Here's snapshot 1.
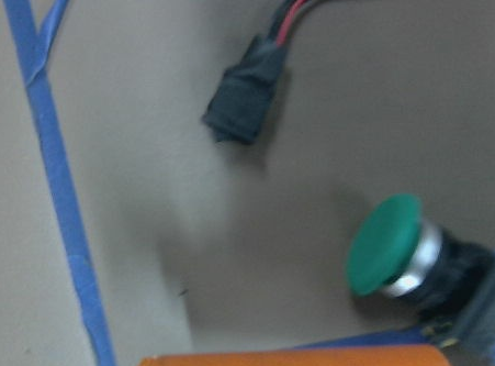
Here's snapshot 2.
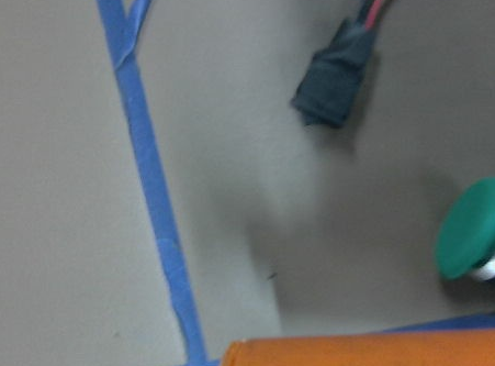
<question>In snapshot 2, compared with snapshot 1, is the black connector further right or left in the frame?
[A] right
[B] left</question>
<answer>A</answer>
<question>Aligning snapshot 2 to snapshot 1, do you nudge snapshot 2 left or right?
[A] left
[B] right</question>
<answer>A</answer>
